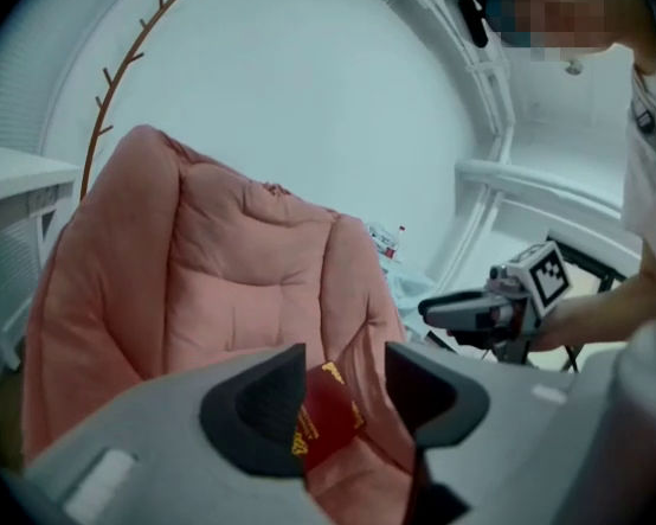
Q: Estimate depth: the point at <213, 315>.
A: ~28.7 cm
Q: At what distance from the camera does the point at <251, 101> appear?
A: ~66.3 cm
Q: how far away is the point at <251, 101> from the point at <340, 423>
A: ~124.1 cm
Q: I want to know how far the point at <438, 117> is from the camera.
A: ~118.6 cm
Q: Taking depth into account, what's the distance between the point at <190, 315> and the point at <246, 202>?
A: ~22.6 cm
